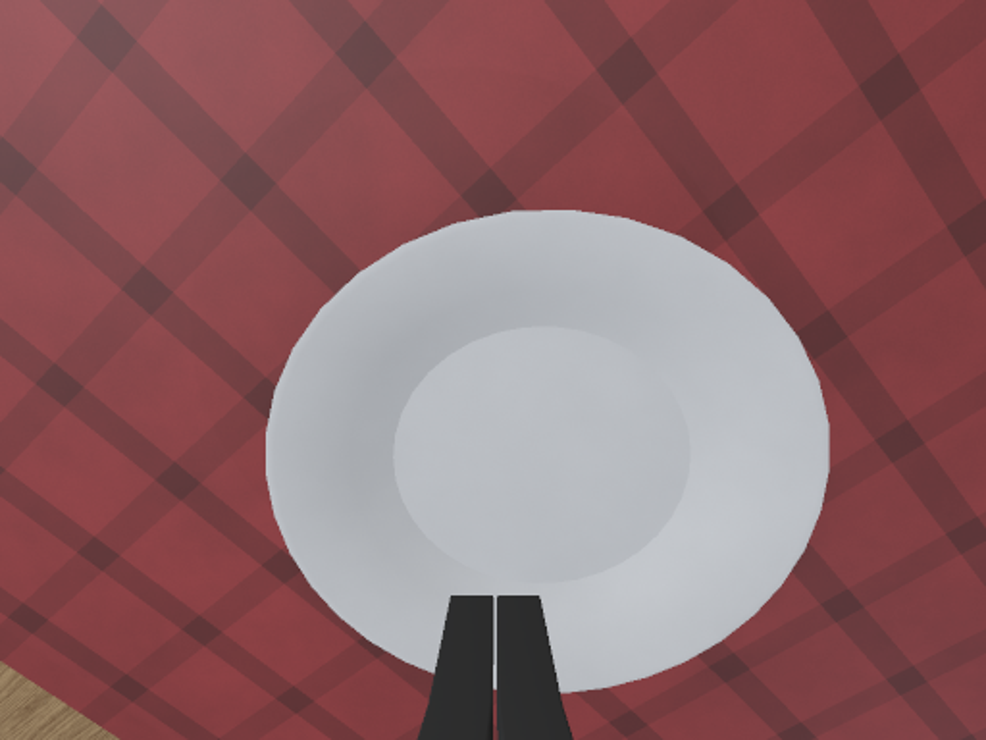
- gripper-frame in-plane gripper move to the point at x=763, y=89: right by 8.3 cm, up by 10.0 cm
- claw alignment to the point at x=744, y=326: right by 8.2 cm, up by 2.8 cm
- the point at x=763, y=89 forward offset from the jaw tips along the tool axis: 11.6 cm
- left/right shift for the plate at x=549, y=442: right by 2.1 cm
- side offset from the gripper to the point at x=900, y=515: right by 16.3 cm
